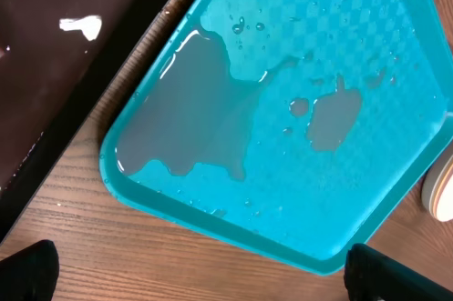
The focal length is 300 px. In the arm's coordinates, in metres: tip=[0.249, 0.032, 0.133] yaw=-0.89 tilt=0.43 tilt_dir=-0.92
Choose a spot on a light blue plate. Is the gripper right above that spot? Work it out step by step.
Light blue plate: pixel (313, 200)
Where the gripper would land: (117, 119)
Gap right in the picture ~ 0.216 m
Gap up in the picture ~ -0.138 m
Picture right, in the arm's axes = (cos(yaw), sin(yaw)) = (cos(-0.89), sin(-0.89)) = (0.629, -0.777)
Picture up, in the arm's axes = (-sin(yaw), cos(yaw)) = (0.777, 0.629)
Move = gap right * picture right + gap up * picture up = 0.216 * (0.629, -0.777) + (-0.138) * (0.777, 0.629) = (0.029, -0.255) m
Target = tip + move = (0.249, 0.032) + (0.029, -0.255) = (0.278, -0.223) m
Length of the move = sqrt(0.029**2 + (-0.255)**2) = 0.257 m
Lined up (within 0.02 m)? 0.257 >= 0.02, so no
